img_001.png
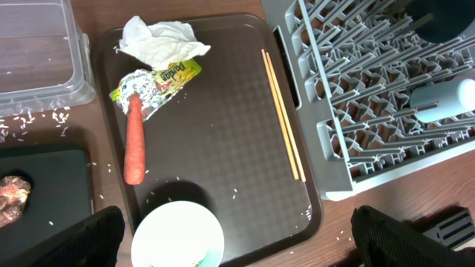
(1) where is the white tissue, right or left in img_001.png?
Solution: Left.
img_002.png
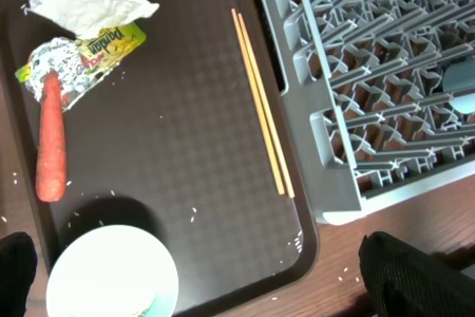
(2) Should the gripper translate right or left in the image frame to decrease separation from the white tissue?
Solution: Left.
